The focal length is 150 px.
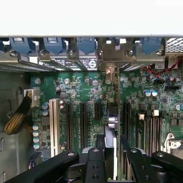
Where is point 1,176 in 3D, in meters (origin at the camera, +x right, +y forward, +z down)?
(-0.097, 0.165, 0.092)

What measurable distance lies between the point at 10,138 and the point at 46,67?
0.318ft

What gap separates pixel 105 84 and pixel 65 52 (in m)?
0.120

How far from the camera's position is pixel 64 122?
0.220 m

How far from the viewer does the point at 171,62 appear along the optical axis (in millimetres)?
194

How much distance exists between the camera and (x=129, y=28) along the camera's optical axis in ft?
0.203

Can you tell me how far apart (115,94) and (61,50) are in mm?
133

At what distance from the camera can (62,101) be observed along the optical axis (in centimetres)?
20.8

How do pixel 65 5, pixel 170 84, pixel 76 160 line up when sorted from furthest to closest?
1. pixel 170 84
2. pixel 76 160
3. pixel 65 5

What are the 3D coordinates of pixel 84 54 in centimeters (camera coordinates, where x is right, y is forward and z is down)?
(-0.4, 10.3, -2.5)

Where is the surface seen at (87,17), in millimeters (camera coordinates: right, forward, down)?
(-2, 62, -30)

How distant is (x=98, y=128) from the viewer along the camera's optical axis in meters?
0.220

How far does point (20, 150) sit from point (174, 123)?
0.216 m

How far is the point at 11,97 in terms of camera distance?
0.187m

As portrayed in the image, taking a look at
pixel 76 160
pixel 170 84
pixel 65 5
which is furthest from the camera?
pixel 170 84

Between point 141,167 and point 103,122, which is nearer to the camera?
point 141,167

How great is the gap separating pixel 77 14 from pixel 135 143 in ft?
0.667

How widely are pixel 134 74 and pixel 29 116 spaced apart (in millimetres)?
163

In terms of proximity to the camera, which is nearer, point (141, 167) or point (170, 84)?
point (141, 167)

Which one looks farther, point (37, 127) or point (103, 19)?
point (37, 127)

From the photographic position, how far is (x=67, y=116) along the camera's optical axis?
0.211 meters

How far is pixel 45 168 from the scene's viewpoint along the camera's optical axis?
84 millimetres

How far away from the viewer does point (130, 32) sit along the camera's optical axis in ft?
0.204
